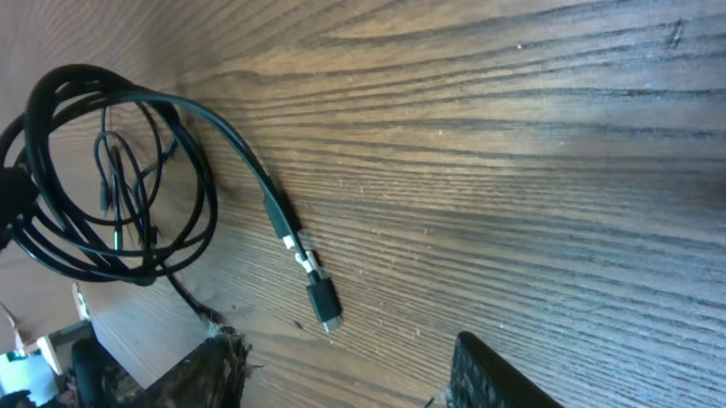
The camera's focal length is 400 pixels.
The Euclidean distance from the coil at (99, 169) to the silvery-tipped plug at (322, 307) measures 33.0 centimetres.
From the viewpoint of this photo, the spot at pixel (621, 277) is 12.0 centimetres away.
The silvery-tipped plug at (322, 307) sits 21.6 centimetres from the camera.
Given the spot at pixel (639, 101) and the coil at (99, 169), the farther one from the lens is the coil at (99, 169).
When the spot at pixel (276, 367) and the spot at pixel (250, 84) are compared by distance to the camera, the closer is the spot at pixel (250, 84).
